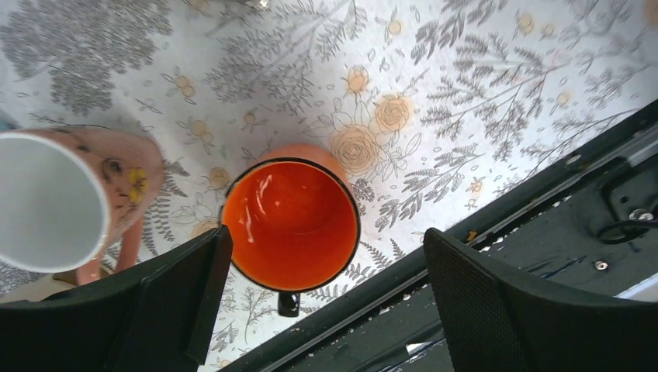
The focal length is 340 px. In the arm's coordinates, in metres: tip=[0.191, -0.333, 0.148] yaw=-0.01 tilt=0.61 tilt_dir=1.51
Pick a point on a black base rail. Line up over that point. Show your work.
Black base rail: at (504, 232)
Spot straight below the gripper: (322, 172)
Error right in the picture ≈ 0.166 m
Error up in the picture ≈ -0.059 m
Picture right, in the arm's axes = (cos(yaw), sin(yaw)) = (cos(-0.01), sin(-0.01)) = (1.000, -0.010)
Picture up, in the arm's axes = (-sin(yaw), cos(yaw)) = (0.010, 1.000)
Move = error right × picture right + error up × picture up = 0.166 × (1.000, -0.010) + (-0.059) × (0.010, 1.000) = (0.165, -0.061) m
New position = tip + move = (0.191, -0.333) + (0.165, -0.061) = (0.356, -0.394) m
Length of the move = √(0.165² + (-0.061)²) = 0.176 m
Lined up to begin with (within 0.02 m)? 0.176 ≥ 0.02, so no
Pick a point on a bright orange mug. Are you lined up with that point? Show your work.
Bright orange mug: at (291, 225)
Spot straight below the gripper: (322, 172)
Error right in the picture ≈ -0.026 m
Error up in the picture ≈ -0.045 m
Picture right, in the arm's axes = (cos(yaw), sin(yaw)) = (cos(-0.01), sin(-0.01)) = (1.000, -0.010)
Picture up, in the arm's axes = (-sin(yaw), cos(yaw)) = (0.010, 1.000)
Move = error right × picture right + error up × picture up = -0.026 × (1.000, -0.010) + (-0.045) × (0.010, 1.000) = (-0.026, -0.045) m
New position = tip + move = (0.191, -0.333) + (-0.026, -0.045) = (0.165, -0.378) m
Length of the move = √((-0.026)² + (-0.045)²) = 0.052 m
Lined up (within 0.02 m)? 0.052 ≥ 0.02, so no
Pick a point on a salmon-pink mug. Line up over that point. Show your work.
Salmon-pink mug: at (54, 201)
Spot straight below the gripper: (322, 172)
Error right in the picture ≈ -0.167 m
Error up in the picture ≈ -0.004 m
Picture right, in the arm's axes = (cos(yaw), sin(yaw)) = (cos(-0.01), sin(-0.01)) = (1.000, -0.010)
Picture up, in the arm's axes = (-sin(yaw), cos(yaw)) = (0.010, 1.000)
Move = error right × picture right + error up × picture up = -0.167 × (1.000, -0.010) + (-0.004) × (0.010, 1.000) = (-0.167, -0.002) m
New position = tip + move = (0.191, -0.333) + (-0.167, -0.002) = (0.024, -0.335) m
Length of the move = √((-0.167)² + (-0.002)²) = 0.167 m
Lined up to begin with (within 0.02 m)? 0.167 ≥ 0.02, so no
